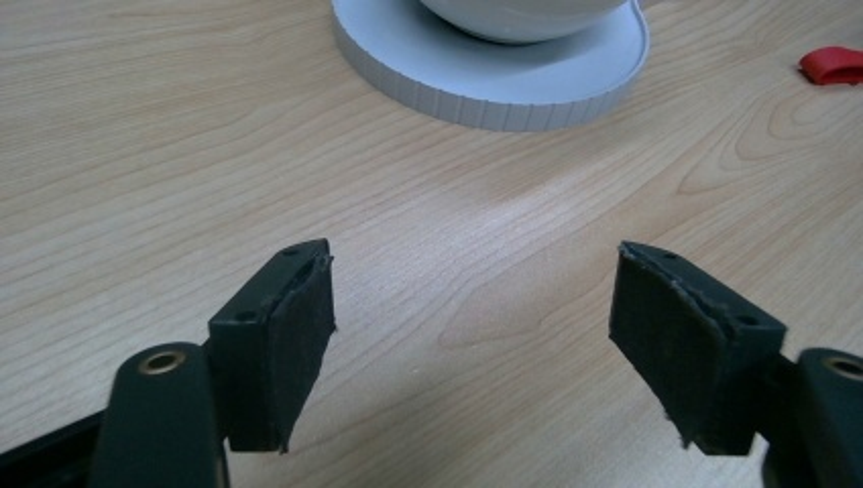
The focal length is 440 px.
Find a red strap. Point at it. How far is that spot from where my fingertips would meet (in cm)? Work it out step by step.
Where the fingertips would meet: at (469, 273), depth ~ 11.4 cm
Red strap: at (833, 66), depth ~ 24.1 cm
Ahead = object depth - fingertip depth = 24.1 - 11.4 = 12.7 cm
Right of the fingertips ~ 21.0 cm
Down from the fingertips ~ -10.5 cm
Total distance = sqrt(ahead**2 + right**2 + down**2) = sqrt(12.7**2 + 21.0**2 + (-10.5)**2) = 26.7 cm
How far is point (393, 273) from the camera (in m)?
0.155
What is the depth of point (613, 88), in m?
0.206
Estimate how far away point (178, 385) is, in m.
0.060
